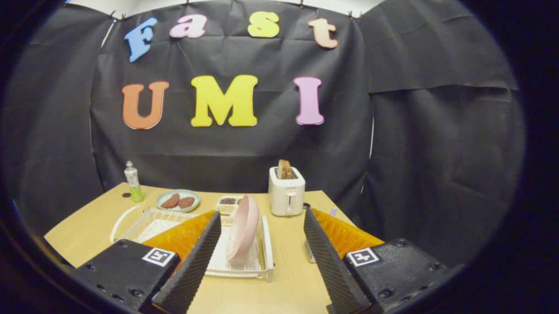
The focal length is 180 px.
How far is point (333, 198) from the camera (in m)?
1.031
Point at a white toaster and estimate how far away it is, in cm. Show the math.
Pixel: (286, 191)
Edge pixels: (268, 191), (304, 191)
Size in the image = 304 - 268 = 36 px
Real size: about 13.6 cm
Depth = focal length * real size / size in the image = 180 * 13.6 / 36 = 68.0 cm
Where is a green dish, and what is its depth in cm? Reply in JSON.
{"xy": [177, 200], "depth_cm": 69.1}
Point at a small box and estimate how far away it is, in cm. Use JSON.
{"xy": [228, 204], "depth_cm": 71.3}
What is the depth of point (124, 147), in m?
0.821
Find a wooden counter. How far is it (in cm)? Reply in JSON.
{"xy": [288, 270], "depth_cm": 34.1}
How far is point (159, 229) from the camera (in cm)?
44.6
